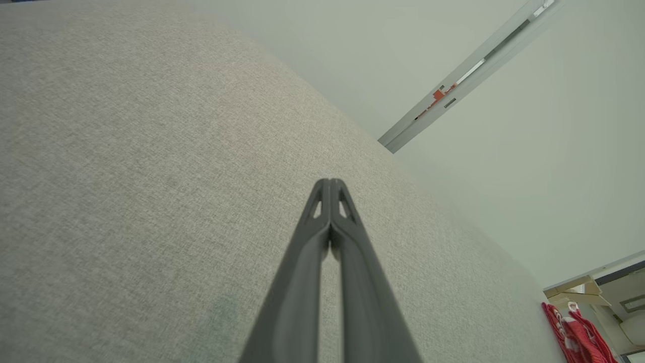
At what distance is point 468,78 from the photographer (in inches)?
25.74

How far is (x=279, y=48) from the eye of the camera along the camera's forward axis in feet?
2.278

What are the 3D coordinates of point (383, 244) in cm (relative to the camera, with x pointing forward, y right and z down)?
(26.8, 6.7, 7.7)

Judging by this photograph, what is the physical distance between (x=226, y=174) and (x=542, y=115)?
0.853 meters

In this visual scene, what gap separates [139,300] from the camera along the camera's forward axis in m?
0.127

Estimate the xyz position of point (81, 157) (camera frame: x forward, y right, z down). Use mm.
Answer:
(145, -148, -10)

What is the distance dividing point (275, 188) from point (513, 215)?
38.54 inches

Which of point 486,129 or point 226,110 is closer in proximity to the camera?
point 226,110

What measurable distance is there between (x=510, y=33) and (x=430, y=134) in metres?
0.311

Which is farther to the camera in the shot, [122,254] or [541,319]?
[541,319]

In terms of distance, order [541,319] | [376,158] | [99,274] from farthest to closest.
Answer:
[541,319]
[376,158]
[99,274]

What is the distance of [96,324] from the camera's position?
11.3 centimetres

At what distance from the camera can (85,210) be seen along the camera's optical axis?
133 mm

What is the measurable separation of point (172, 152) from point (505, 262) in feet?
2.092

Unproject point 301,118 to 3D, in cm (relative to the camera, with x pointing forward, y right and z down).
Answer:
(32.3, -2.7, -7.2)

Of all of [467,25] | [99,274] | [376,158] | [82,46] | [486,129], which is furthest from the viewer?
[486,129]

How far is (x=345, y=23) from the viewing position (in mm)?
631

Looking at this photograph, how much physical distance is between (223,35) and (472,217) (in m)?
0.958

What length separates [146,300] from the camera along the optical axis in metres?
0.129

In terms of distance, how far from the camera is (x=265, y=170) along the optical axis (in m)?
0.228

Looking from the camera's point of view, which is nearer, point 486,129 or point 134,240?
point 134,240

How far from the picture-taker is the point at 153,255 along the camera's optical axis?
0.141 m

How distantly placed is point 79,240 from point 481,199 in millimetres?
1002
